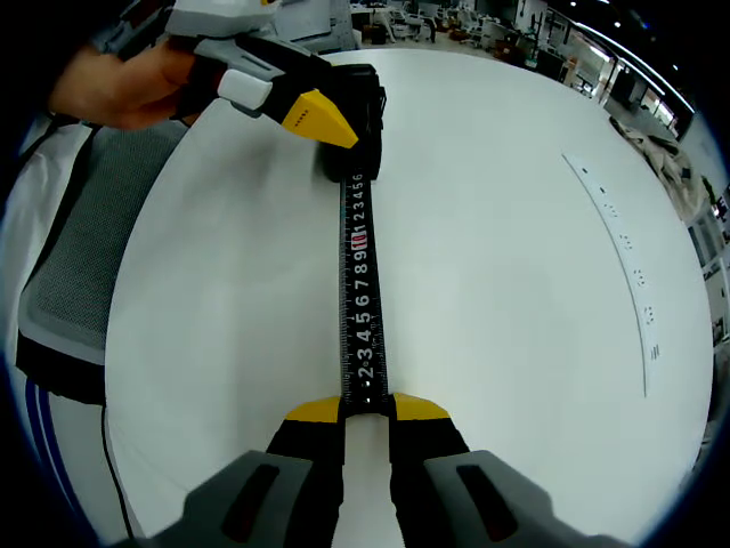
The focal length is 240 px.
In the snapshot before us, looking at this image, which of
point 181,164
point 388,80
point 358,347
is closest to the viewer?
point 358,347

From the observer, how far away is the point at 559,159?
0.641 ft

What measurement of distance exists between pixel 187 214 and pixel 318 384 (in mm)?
215

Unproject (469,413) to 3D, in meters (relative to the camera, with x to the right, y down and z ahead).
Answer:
(0.058, 0.077, 0.118)

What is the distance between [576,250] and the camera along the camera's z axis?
0.15 metres

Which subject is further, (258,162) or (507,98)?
(507,98)

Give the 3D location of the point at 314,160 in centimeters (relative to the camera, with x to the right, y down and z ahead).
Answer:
(-5.1, -11.2, 19.9)

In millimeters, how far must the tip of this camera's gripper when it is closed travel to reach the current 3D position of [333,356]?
33

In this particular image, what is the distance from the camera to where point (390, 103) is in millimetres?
236

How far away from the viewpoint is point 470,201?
0.562 feet

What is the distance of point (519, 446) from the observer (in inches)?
4.12

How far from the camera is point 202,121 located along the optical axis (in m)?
0.29

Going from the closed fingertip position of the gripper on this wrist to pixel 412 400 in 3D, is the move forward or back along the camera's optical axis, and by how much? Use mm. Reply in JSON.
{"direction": "back", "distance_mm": 28}

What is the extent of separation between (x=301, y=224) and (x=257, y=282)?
5.4 cm

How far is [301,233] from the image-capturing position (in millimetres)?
168

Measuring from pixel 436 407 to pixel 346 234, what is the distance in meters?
0.11

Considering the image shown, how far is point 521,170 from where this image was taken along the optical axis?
18.5 cm

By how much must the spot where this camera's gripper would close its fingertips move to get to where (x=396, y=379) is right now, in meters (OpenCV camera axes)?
(0.011, -0.006, 0.003)

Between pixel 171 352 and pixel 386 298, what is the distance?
0.18 metres

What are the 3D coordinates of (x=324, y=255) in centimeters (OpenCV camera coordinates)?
(-3.0, -1.8, 16.0)

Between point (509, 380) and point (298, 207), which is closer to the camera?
point (509, 380)

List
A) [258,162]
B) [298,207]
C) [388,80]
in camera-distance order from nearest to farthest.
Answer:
[298,207], [258,162], [388,80]

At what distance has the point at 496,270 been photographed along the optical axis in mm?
149

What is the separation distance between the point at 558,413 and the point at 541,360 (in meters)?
0.04

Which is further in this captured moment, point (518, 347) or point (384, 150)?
point (384, 150)

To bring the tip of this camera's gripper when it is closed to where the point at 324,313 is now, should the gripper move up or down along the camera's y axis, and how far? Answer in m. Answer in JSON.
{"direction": "up", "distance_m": 0.043}

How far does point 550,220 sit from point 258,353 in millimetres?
250
